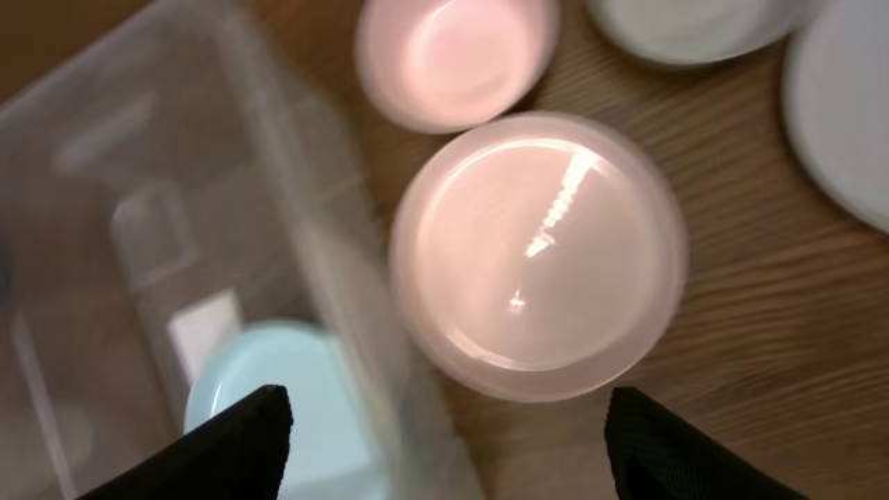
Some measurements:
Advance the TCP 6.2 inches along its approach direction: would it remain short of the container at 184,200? yes
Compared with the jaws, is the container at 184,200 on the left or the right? left
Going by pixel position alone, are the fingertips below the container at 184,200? yes
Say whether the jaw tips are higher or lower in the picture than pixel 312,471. higher
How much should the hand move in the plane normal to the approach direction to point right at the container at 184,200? 8.9 inches to the left, 2.1 inches down
